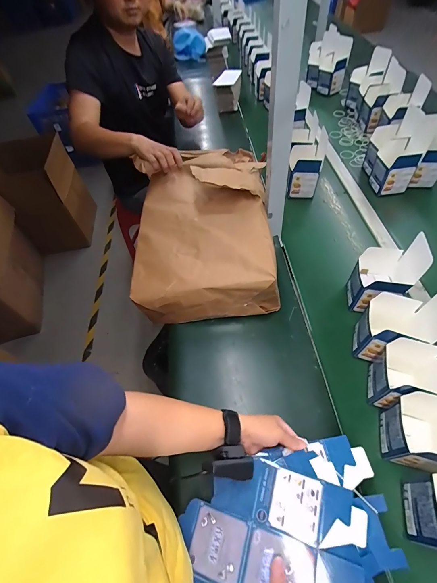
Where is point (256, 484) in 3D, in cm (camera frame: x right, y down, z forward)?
(5.7, 29.1, 42.0)

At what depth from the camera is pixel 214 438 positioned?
407 millimetres

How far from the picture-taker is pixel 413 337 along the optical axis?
1.535ft

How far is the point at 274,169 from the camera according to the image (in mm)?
610

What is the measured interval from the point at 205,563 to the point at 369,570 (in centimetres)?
21.4

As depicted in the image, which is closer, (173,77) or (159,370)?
(159,370)

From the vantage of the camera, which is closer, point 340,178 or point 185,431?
point 185,431

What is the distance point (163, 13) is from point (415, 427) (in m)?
2.46

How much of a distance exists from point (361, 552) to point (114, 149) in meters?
0.98

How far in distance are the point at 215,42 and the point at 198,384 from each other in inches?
52.72

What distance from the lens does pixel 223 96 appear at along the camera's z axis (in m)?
1.11

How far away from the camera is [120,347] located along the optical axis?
1.43m

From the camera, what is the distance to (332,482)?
41.0 cm

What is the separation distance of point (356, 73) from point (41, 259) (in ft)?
5.92

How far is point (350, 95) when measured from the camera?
42.02 inches

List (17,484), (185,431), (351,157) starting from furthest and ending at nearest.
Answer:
(351,157)
(185,431)
(17,484)

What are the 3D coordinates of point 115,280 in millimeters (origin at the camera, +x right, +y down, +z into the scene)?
(-585, -61, 1594)

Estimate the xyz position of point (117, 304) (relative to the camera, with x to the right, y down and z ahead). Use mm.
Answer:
(-547, 69, 1521)

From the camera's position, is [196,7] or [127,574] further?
[196,7]

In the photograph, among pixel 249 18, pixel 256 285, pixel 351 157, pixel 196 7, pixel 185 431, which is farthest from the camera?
pixel 196 7

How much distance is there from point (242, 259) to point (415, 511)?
0.49 m

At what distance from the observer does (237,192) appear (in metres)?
0.70

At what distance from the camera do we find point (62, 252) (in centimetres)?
173.4
